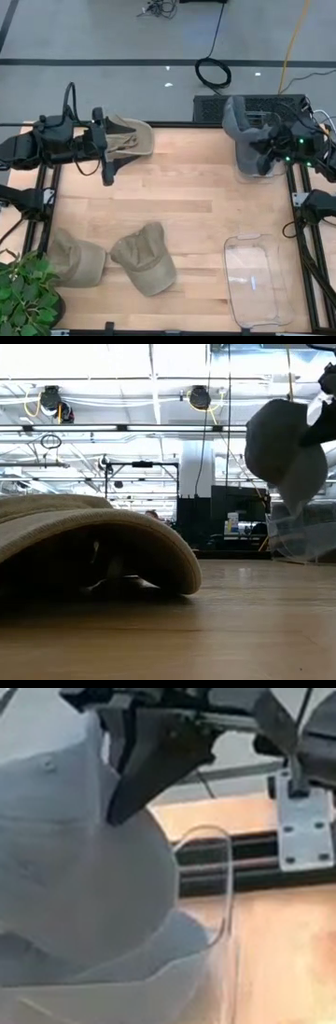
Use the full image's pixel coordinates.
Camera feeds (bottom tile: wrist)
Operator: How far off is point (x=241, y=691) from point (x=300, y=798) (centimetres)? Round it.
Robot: Roughly 38 cm
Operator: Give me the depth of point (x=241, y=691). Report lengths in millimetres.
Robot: Roughly 449 mm
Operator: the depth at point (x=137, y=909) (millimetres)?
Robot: Roughly 549 mm
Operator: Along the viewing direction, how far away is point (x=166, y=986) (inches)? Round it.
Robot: Roughly 23 in
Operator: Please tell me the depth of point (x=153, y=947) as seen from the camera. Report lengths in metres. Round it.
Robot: Roughly 0.61 m
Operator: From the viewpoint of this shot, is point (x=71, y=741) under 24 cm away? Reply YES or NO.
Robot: NO
